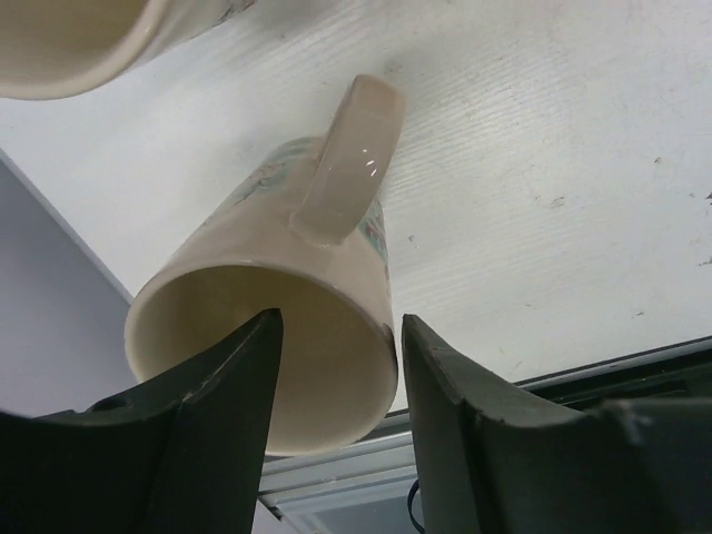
[request] What distance is the cream mug seen at (293,244) from the camera at? (Unit: millimetres) Roughly is fine. Number only.
[reply] 132
[request] How far left or right of the fingertips is the cream mug seen at (293,244)? (Unit: millimetres) Roughly is fine. Number only. Use signs: + is right.
[reply] -13
